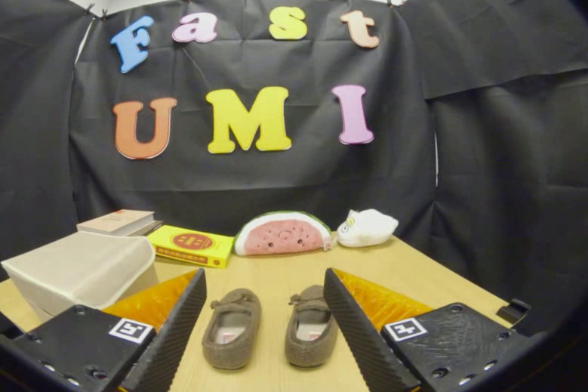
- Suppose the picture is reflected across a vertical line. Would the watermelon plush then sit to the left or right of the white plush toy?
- right
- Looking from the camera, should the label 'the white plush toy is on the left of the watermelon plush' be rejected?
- yes
